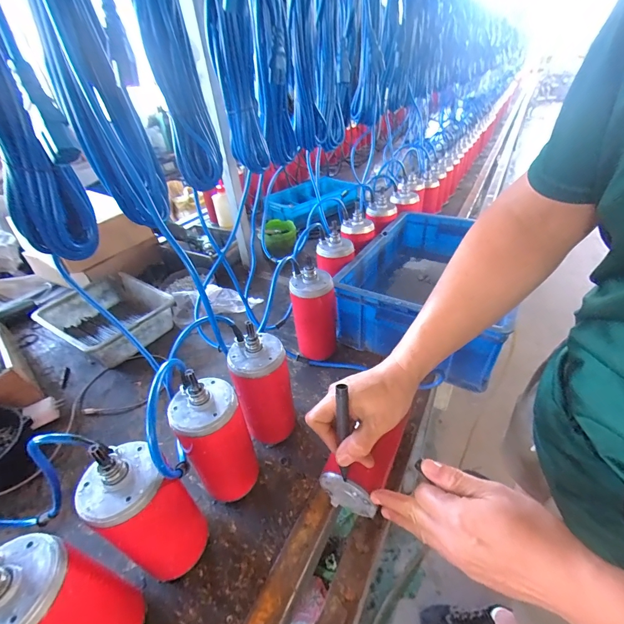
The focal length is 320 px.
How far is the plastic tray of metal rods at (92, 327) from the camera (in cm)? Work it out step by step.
Edge pixels: (31, 317), (174, 300)
Real size across the line of sight ≈ 33.3 cm
Size in pixels = √((174 − 31)² + (317 − 300)²) = 144 px
Distance from the camera = focal length × real size ÷ size in pixels = 320 × 33.3 ÷ 144 = 74.0 cm
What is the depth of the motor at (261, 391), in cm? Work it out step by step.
Edge pixels: (246, 322), (284, 440)
Real size across the line of sight ≈ 18.0 cm
Size in pixels = √((284 − 246)² + (440 − 322)²) = 124 px
Distance from the camera = focal length × real size ÷ size in pixels = 320 × 18.0 ÷ 124 = 46.5 cm
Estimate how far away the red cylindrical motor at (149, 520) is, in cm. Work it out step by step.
Edge pixels: (88, 448), (195, 565)
Real size across the line of sight ≈ 16.8 cm
Size in pixels = √((195 − 88)² + (565 − 448)²) = 159 px
Distance from the camera = focal length × real size ÷ size in pixels = 320 × 16.8 ÷ 159 = 33.8 cm
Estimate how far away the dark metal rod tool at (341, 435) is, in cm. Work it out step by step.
Edge pixels: (343, 383), (343, 478)
Real size across the line of sight ≈ 10.7 cm
Size in pixels = 478 − 383 = 95 px
Distance from the camera = focal length × real size ÷ size in pixels = 320 × 10.7 ÷ 95 = 36.0 cm
